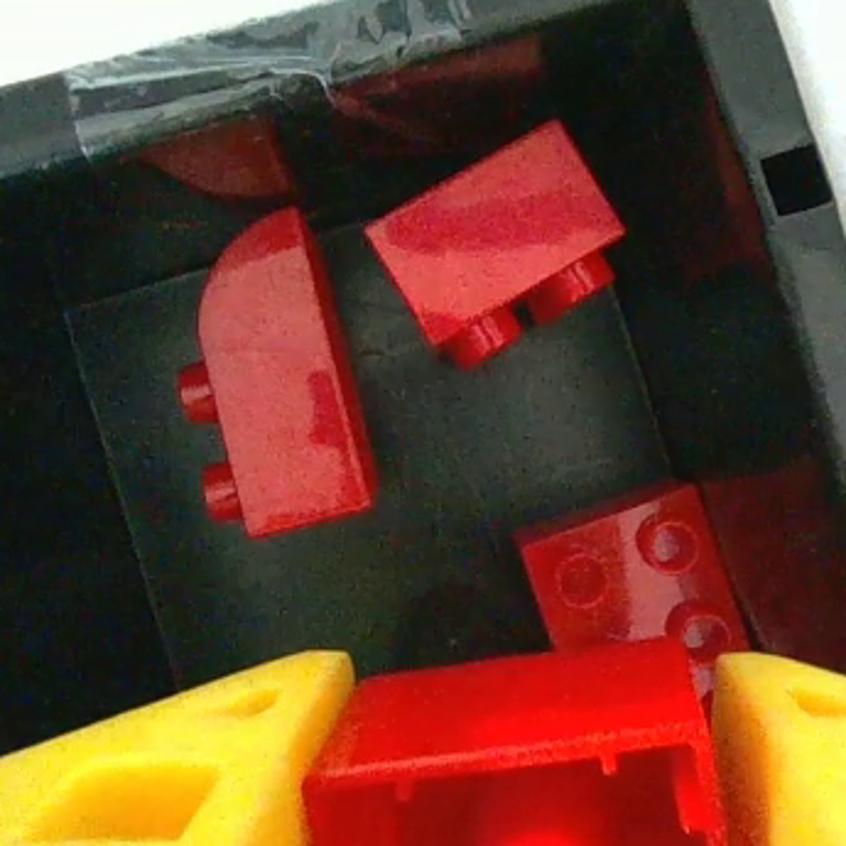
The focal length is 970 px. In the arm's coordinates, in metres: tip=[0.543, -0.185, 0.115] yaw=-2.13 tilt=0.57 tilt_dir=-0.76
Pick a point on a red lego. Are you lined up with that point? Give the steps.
Red lego: pixel (533, 788)
Going straight down, the gripper lands at: (536, 703)
Offset right in the image ~ -0.002 m
Offset up in the image ~ -0.005 m
Image right, in the arm's axes = (cos(yaw), sin(yaw)) = (cos(-2.13), sin(-2.13)) = (-0.531, -0.848)
Image up, in the arm's axes = (-sin(yaw), cos(yaw)) = (0.848, -0.531)
Move = offset right * image right + offset up * image up = -0.002 * (-0.531, -0.848) + (-0.005) * (0.848, -0.531) = (-0.003, 0.004) m
New position = tip + move = (0.543, -0.185) + (-0.003, 0.004) = (0.540, -0.181) m
Distance to move = sqrt((-0.003)**2 + 0.004**2) = 0.005 m
Lined up (within 0.02 m)? 0.005 < 0.02, so yes
